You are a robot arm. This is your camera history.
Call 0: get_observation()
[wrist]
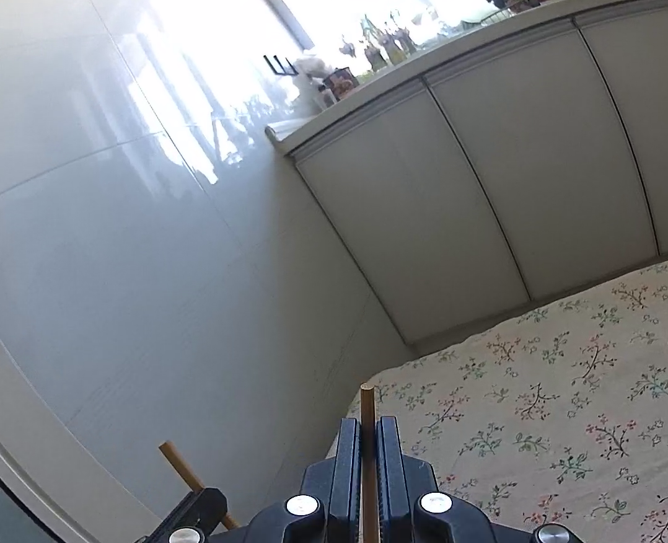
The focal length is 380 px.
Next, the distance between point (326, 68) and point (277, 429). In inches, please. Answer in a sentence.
They're about 52.2 in apart.
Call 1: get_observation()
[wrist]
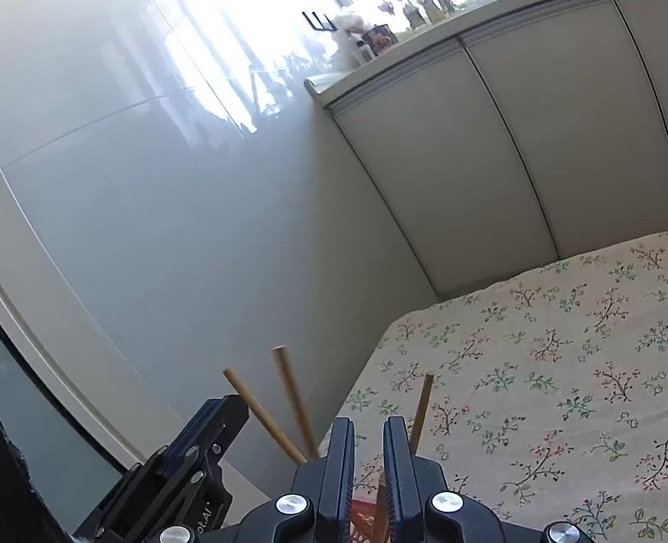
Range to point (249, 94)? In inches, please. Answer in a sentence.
Its depth is about 30.4 in.
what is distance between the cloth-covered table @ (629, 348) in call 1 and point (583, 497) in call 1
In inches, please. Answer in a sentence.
I get 7.2 in.
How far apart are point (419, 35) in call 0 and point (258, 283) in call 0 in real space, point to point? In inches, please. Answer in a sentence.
The distance is about 46.0 in.
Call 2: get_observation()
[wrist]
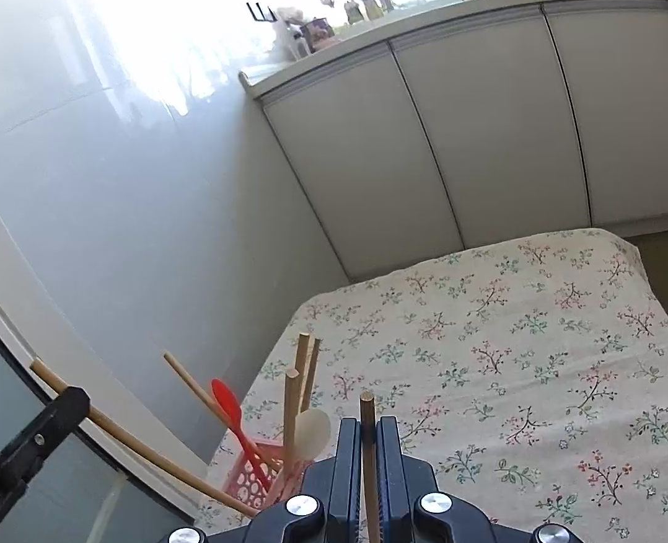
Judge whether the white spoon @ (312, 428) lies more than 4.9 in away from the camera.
Yes.
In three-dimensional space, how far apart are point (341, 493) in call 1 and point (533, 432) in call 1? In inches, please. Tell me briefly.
Around 12.8 in.
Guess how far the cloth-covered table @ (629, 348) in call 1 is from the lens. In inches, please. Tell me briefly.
Maybe 12.4 in.
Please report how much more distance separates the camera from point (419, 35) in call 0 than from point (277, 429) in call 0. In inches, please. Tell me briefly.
25.0 in more distance.
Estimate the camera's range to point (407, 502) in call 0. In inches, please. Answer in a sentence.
The depth is 2.8 in.
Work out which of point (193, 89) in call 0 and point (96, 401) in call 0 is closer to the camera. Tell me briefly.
Point (96, 401) in call 0.
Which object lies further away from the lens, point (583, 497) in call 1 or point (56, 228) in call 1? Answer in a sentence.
That would be point (56, 228) in call 1.
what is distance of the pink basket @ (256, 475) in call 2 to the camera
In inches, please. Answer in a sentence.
That's 12.9 in.
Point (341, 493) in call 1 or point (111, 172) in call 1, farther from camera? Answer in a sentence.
Point (111, 172) in call 1 lies farther out.
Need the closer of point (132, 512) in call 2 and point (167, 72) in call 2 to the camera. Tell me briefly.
Point (132, 512) in call 2, I think.
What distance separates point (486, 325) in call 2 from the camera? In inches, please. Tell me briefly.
Roughly 18.9 in.
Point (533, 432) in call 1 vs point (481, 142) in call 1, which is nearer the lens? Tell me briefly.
Point (533, 432) in call 1, I think.
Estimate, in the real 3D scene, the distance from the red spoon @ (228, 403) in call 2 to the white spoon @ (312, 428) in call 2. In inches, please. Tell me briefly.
Looks like 4.1 in.
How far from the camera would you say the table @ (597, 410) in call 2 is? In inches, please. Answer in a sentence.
It's 11.7 in away.
